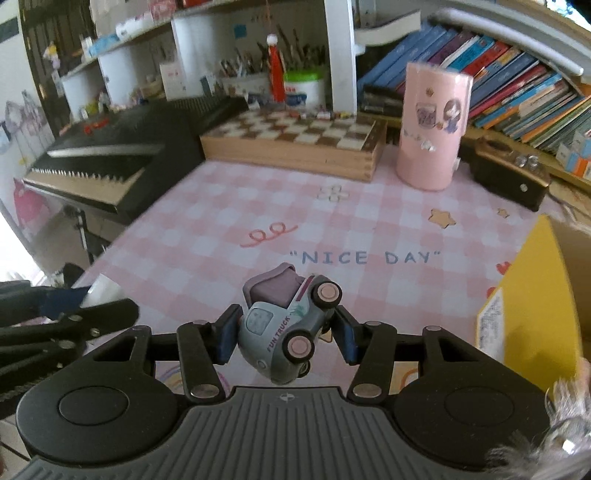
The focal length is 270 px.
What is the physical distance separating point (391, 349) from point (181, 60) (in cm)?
74.3

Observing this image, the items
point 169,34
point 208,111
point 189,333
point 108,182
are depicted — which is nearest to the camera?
point 189,333

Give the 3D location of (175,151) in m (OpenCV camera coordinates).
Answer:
(-0.189, -0.160, 0.426)

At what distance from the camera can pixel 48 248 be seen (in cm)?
148.9

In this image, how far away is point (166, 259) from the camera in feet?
0.955

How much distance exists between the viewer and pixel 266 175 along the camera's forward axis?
1.284ft

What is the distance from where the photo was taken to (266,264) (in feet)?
0.891

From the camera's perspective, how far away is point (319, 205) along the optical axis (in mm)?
330

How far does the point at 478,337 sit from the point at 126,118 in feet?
2.845

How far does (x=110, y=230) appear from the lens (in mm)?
1097

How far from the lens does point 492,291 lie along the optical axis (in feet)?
0.698

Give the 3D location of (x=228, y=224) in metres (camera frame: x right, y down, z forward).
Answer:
(-0.067, -0.025, 0.322)

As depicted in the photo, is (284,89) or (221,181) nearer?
(221,181)

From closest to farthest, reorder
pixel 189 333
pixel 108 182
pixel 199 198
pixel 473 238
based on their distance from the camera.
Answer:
pixel 189 333
pixel 473 238
pixel 199 198
pixel 108 182

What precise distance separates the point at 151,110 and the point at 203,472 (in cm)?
77.0

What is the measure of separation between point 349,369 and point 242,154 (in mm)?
346

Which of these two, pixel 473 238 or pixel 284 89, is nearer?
pixel 473 238

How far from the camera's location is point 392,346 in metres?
0.077

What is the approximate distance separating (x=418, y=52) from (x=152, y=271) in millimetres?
551

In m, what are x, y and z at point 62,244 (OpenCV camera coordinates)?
(-1.586, -0.006, 1.489)

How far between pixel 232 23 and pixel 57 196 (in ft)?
2.312

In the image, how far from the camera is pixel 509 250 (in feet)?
0.796

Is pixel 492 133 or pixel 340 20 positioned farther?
pixel 492 133
